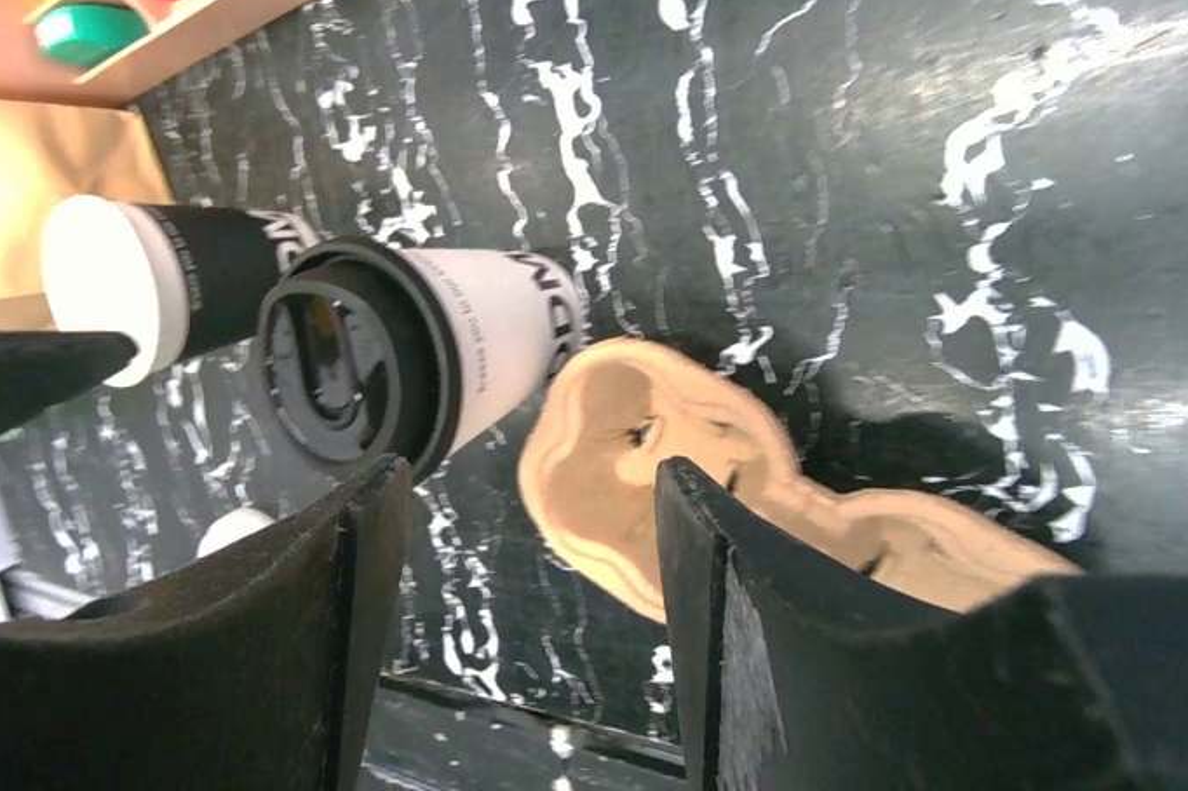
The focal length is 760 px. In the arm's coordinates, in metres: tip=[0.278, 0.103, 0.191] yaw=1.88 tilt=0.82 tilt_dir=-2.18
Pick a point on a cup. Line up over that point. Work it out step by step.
Cup: at (162, 272)
Spot straight below the gripper: (787, 328)
Gap right in the picture ≈ -0.243 m
Gap up in the picture ≈ 0.017 m
Picture right, in the arm's axes = (cos(yaw), sin(yaw)) = (cos(1.88), sin(1.88)) = (-0.304, 0.953)
Picture up, in the arm's axes = (-sin(yaw), cos(yaw)) = (-0.953, -0.304)
Move = gap right × picture right + gap up × picture up = -0.243 × (-0.304, 0.953) + 0.017 × (-0.953, -0.304) = (0.058, -0.237) m
Target = tip + move = (0.278, 0.103) + (0.058, -0.237) = (0.336, -0.134) m
Length of the move = √(0.058² + (-0.237)²) = 0.244 m
Lined up before the move (within 0.02 m)? 0.244 ≥ 0.02, so no
